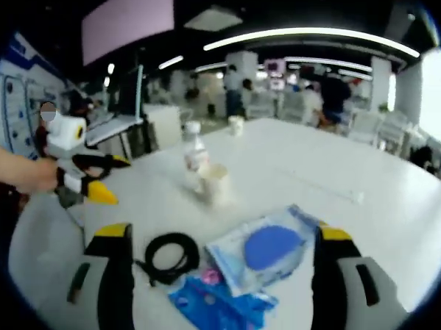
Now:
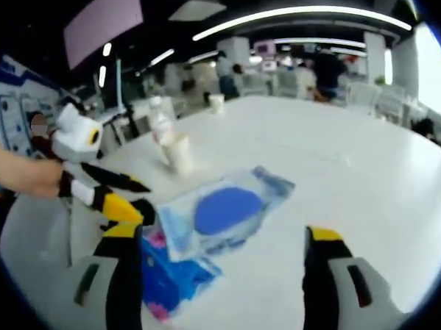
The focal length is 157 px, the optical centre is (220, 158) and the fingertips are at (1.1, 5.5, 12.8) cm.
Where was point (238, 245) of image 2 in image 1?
[286, 276]
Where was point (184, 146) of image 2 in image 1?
[225, 181]
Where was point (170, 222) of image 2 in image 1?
[224, 260]
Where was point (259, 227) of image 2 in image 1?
[301, 261]
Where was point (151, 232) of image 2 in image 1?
[201, 270]
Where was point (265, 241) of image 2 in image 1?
[307, 273]
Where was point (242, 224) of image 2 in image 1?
[287, 259]
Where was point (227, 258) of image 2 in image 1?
[279, 288]
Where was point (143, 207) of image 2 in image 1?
[184, 242]
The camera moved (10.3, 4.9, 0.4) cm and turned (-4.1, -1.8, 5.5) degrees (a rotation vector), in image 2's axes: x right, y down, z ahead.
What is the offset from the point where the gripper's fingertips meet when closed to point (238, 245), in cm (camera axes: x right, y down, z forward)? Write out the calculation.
Same point in image 1: (286, 276)
Lens distortion: too large to triangulate
Depth by eye ≈ 18.4 cm
Right of the camera ≈ 2.3 cm
Down from the camera ≈ 11.5 cm
From the fingertips = (right, down, depth) − fingertips = (2.3, 11.5, 18.4) − (1.1, 5.5, 12.8) = (1.2, 6.0, 5.6) cm
Between the fingers? no
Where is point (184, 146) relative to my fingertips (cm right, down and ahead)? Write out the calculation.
Same point in image 1: (225, 181)
Lens distortion: small
Without the rotation = (225, 181) rotated by (4.1, 1.8, -5.5) degrees = (232, 169)
Parallax in x = 232 − 184 = 48 px
Pixels from centre = 232 − 220 = 12 px
Depth = (focal length × move right − pixels from centre × move ahead) / parallax = (157 × 10.3 − 12 × 0.4) / 48 = (1617.1 − 4.8) / 48 = 1612.3 / 48 = 33.6 cm
Right of the camera ≈ -8.0 cm
Down from the camera ≈ -2.6 cm
From the fingertips = (right, down, depth) − fingertips = (-8.0, -2.6, 33.6) − (1.1, 5.5, 12.8) = (-9.1, -8.1, 20.8) cm
Between the fingers? no
